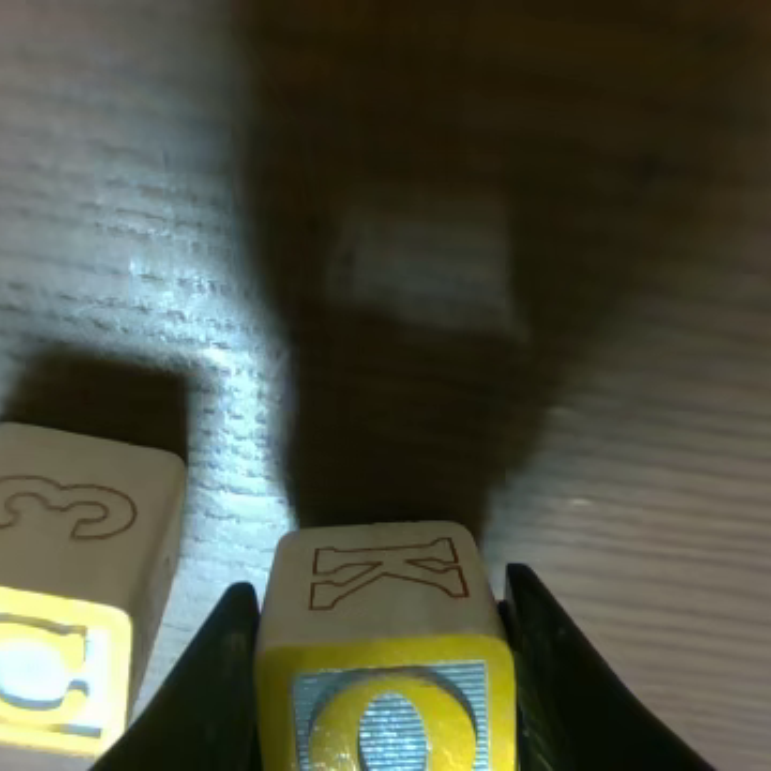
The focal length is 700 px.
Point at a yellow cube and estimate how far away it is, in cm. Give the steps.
Pixel: (384, 671)
Edges: (258, 646), (508, 646)
Span in pixels = 508 - 258 = 250 px
Actual span ≈ 2.9 cm
Distance = focal length * actual span / span in pixels = 700 * 2.9 / 250 = 8.1 cm
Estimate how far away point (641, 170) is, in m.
0.08
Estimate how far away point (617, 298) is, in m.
0.09
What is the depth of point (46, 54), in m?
0.08
